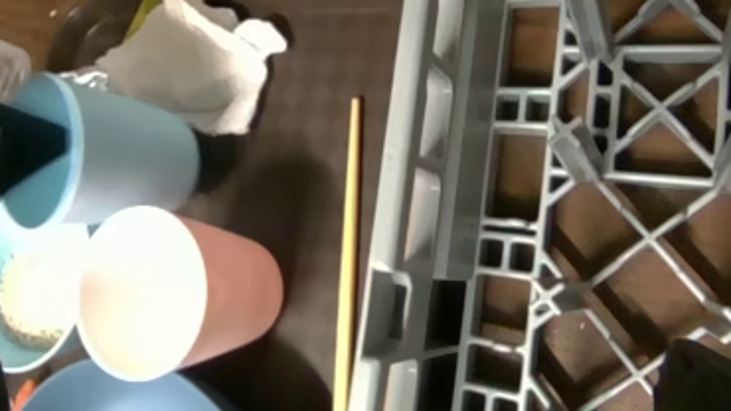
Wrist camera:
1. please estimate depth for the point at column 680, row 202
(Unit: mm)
268
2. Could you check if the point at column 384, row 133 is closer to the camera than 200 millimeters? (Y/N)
N
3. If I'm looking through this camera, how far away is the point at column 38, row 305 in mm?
399
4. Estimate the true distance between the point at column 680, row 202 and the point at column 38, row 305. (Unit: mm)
366
